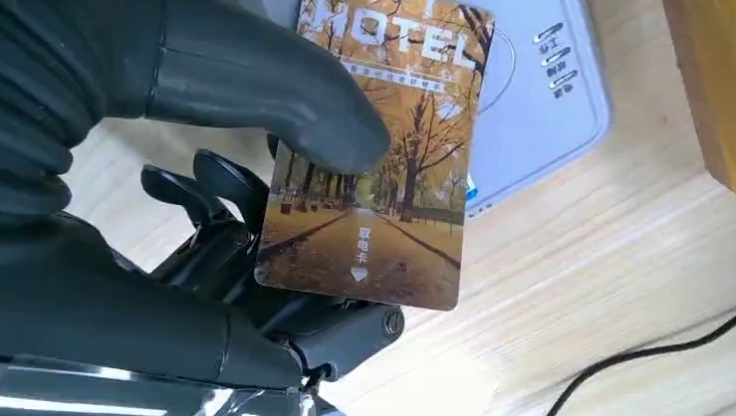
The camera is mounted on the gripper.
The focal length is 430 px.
Q1. I want to know how far the spot at pixel column 555, row 98 is from the camera. (in inches)
A1. The spot at pixel column 555, row 98 sits about 6.3 inches away.

Q2. How far does the spot at pixel column 487, row 123 lie from the point of view of this shot, in inches?
A2. The spot at pixel column 487, row 123 sits about 6.4 inches away.

Q3. Of the spot at pixel column 450, row 404 and the smooth white sensor at column 533, row 89, which has the smaller depth?
A3. the smooth white sensor at column 533, row 89

Q4. What distance separates the spot at pixel column 573, row 21 from the camera, in inches?
A4. The depth is 5.7 inches.

